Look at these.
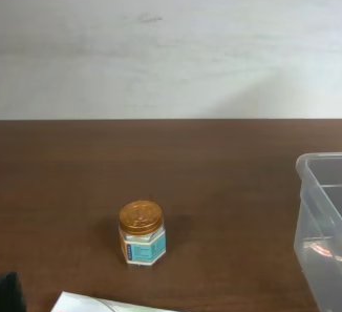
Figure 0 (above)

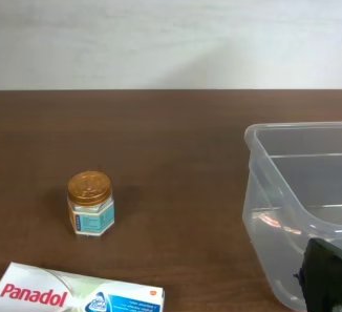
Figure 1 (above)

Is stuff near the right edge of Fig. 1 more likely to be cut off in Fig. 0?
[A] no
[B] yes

[B] yes

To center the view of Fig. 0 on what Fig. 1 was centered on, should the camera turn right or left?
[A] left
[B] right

[B] right

